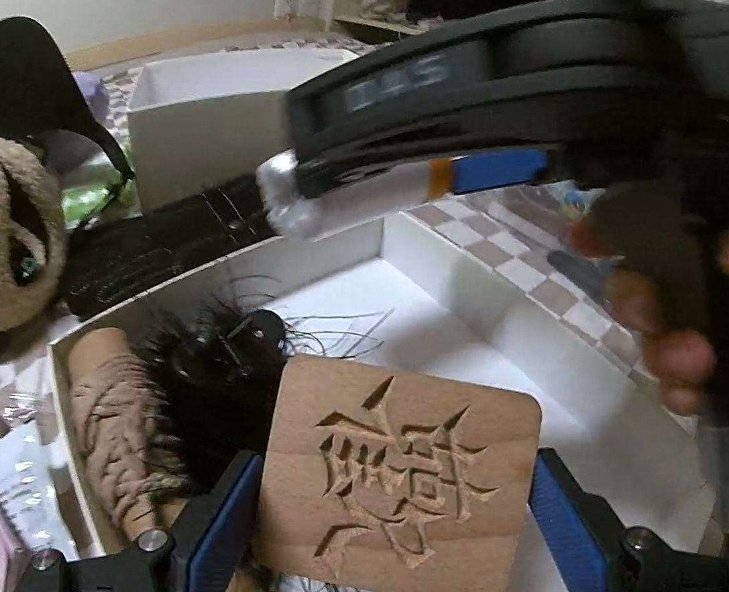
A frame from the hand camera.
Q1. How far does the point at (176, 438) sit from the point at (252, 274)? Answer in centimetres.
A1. 13.6 cm

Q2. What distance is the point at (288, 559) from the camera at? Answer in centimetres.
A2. 9.3 cm

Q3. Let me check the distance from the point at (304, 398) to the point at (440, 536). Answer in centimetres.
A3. 5.2 cm

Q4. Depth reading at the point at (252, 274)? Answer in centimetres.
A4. 27.6 cm

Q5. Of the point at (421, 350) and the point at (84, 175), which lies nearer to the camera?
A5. the point at (421, 350)

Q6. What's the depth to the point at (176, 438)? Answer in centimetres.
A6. 16.5 cm

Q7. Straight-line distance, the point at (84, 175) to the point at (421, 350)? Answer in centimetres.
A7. 37.8 cm

